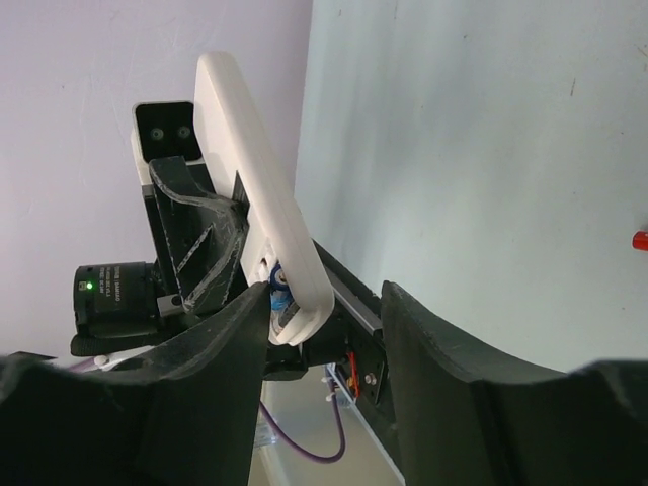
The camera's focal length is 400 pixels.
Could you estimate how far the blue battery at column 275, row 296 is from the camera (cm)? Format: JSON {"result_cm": 15.5}
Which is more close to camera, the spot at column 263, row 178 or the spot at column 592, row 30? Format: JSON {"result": "spot at column 263, row 178"}
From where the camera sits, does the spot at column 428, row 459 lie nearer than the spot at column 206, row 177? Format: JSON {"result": true}
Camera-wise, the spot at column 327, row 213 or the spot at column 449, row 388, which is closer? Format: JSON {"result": "spot at column 449, row 388"}
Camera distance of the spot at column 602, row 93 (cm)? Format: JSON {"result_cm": 23.4}
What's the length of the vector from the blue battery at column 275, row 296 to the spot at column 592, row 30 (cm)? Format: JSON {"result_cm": 24.9}
